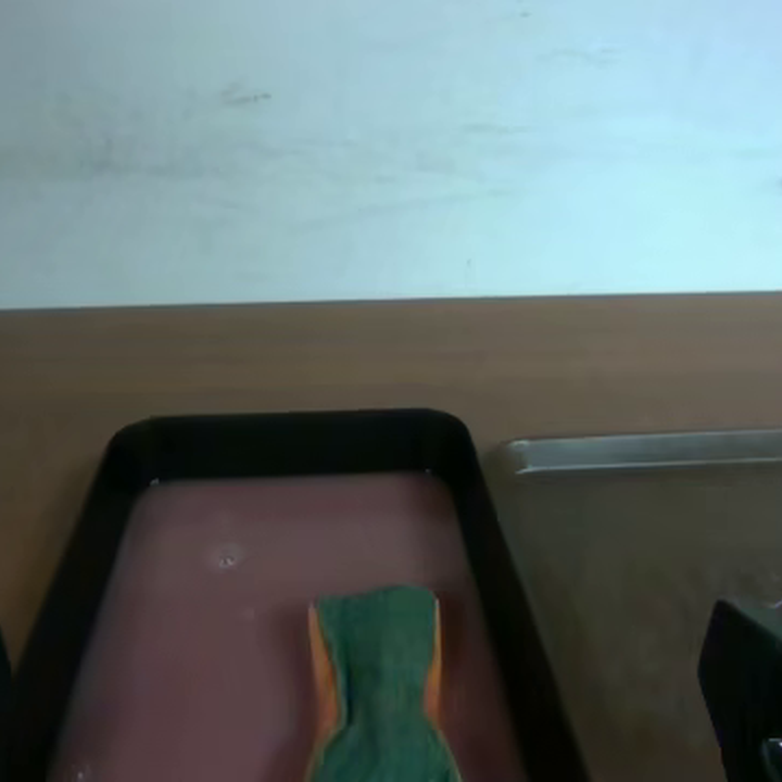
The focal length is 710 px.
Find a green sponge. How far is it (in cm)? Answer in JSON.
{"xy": [374, 631], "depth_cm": 26.8}
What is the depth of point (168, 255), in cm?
59.8
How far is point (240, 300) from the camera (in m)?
0.620
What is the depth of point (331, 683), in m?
0.255
